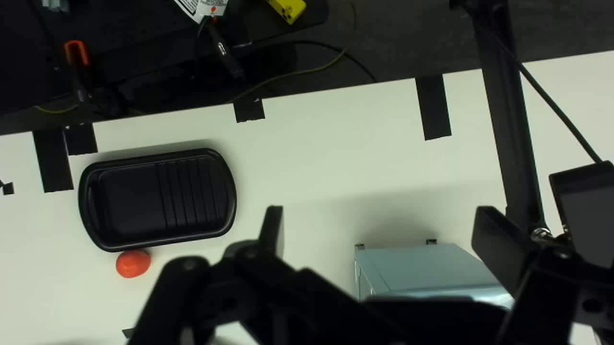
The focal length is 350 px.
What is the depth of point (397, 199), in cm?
64.3
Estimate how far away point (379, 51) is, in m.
1.365
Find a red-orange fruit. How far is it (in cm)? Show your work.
Position in the image: (133, 263)
Edge pixels: (133, 249), (134, 277)
Size in the image = √((134 - 133)² + (277 - 249)²) = 28 px
Physical size ≈ 4.7 cm
Depth = focal length · physical size / size in the image = 350 · 4.7 / 28 = 58.8 cm
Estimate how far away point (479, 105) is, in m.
0.635
